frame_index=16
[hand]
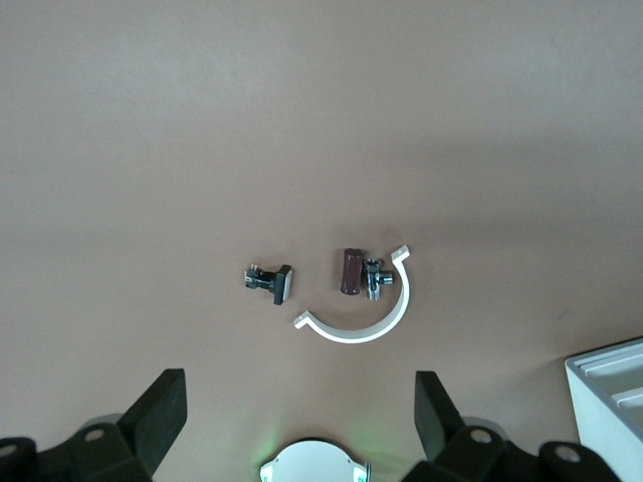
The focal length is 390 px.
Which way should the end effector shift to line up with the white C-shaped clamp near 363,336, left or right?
In this image, the white C-shaped clamp near 363,336 sits on the gripper's right.
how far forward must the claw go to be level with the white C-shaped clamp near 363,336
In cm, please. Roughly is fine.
Along where the gripper points, the separation between its tips and the white C-shaped clamp near 363,336 is 41 centimeters.
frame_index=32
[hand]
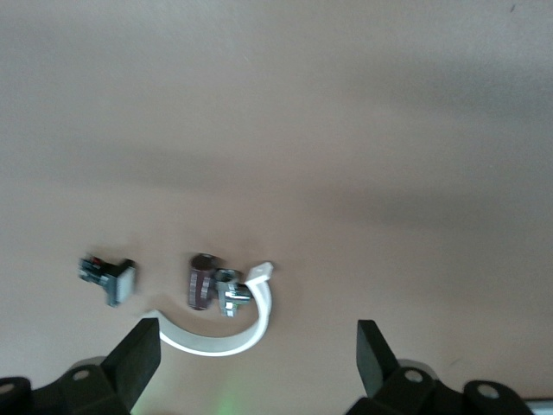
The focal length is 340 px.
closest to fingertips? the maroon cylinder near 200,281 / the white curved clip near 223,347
Checking the maroon cylinder near 200,281 against the white curved clip near 223,347, the one nearer my gripper is the maroon cylinder.
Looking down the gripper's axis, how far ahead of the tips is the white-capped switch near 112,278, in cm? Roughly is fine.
In the gripper's forward direction, the gap from the tips to the white-capped switch near 112,278 measures 21 centimeters.
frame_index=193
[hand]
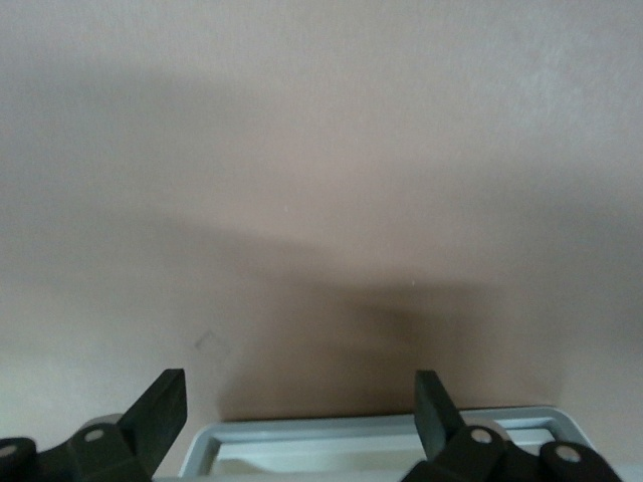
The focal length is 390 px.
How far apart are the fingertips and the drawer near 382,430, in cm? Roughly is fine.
The gap between the jaw tips and the drawer near 382,430 is about 16 centimeters.
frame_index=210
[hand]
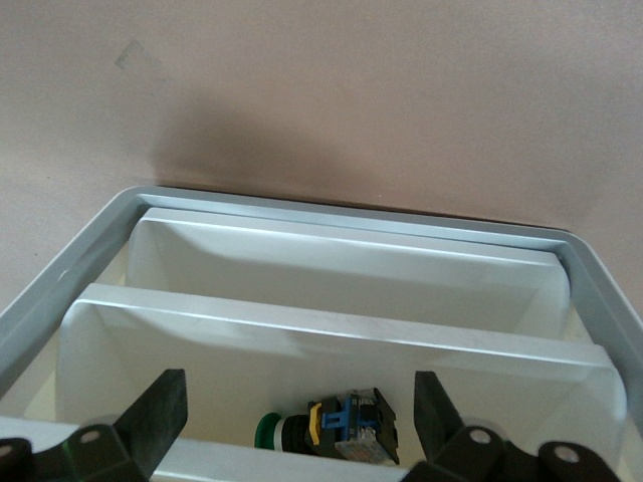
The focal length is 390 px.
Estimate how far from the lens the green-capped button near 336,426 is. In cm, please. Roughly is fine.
From the lens, the green-capped button near 336,426 is about 21 centimeters away.
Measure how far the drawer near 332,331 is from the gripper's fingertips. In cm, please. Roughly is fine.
The gap between the jaw tips and the drawer near 332,331 is about 3 centimeters.
